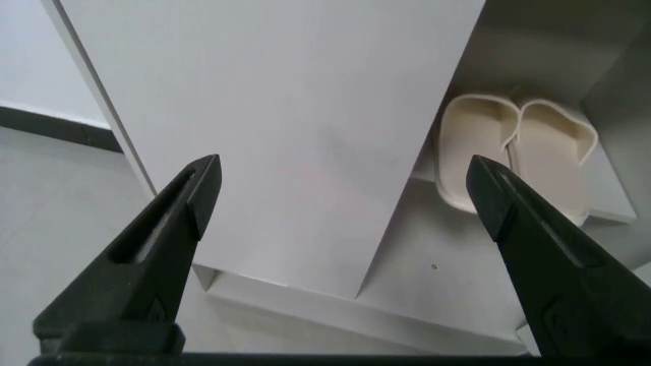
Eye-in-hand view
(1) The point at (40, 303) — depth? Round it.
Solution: 58 cm
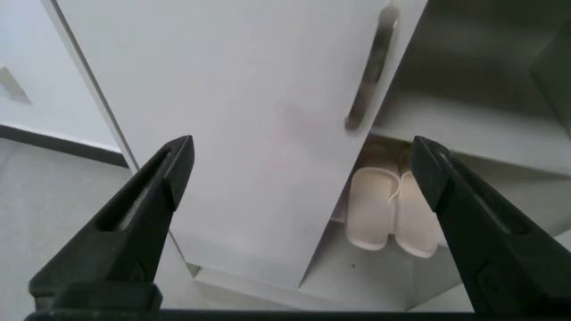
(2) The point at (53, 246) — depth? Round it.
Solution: 74 cm
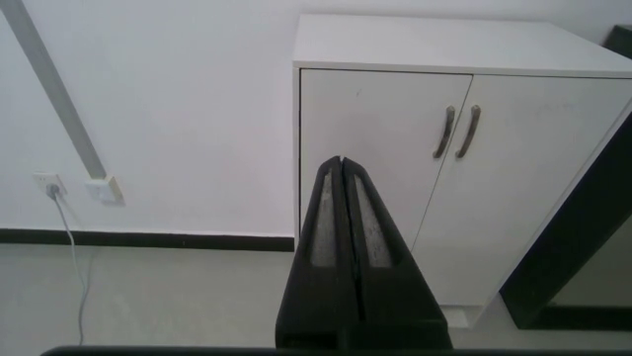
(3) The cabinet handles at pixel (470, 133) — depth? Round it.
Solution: 47 cm
